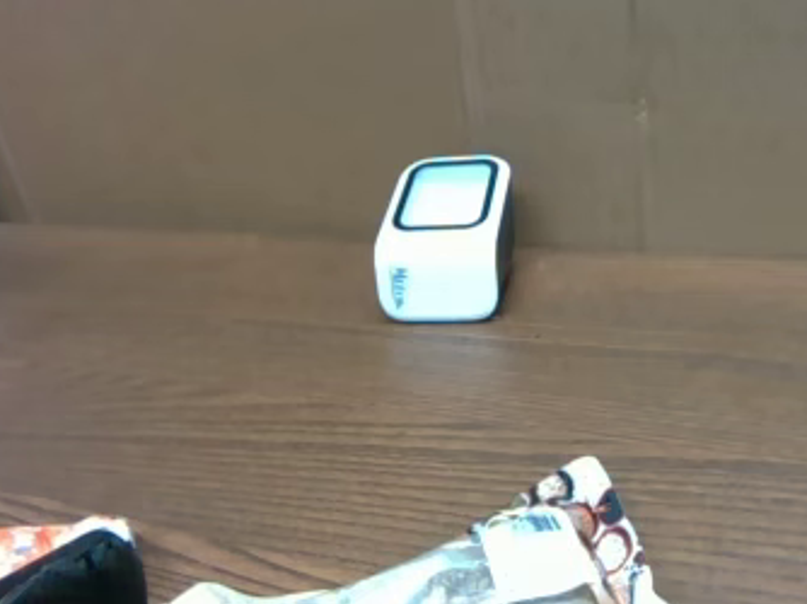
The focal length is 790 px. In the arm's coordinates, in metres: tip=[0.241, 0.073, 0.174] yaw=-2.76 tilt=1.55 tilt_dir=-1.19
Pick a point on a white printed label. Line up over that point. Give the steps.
White printed label: pixel (537, 554)
Where the gripper would land: below the image
Offset right in the image ≈ -0.010 m
Offset up in the image ≈ 0.162 m
Image right, in the arm's axes = (cos(yaw), sin(yaw)) = (cos(-2.76), sin(-2.76)) = (-0.928, -0.372)
Image up, in the arm's axes = (-sin(yaw), cos(yaw)) = (0.372, -0.928)
Move = offset right × image right + offset up × image up = -0.010 × (-0.928, -0.372) + 0.162 × (0.372, -0.928) = (0.070, -0.147) m
Goal = tip + move = (0.241, 0.073) + (0.070, -0.147) = (0.311, -0.074) m
Distance to move = √(0.070² + (-0.147)²) = 0.163 m
Already lined up (within 0.02 m)? 0.163 ≥ 0.02, so no
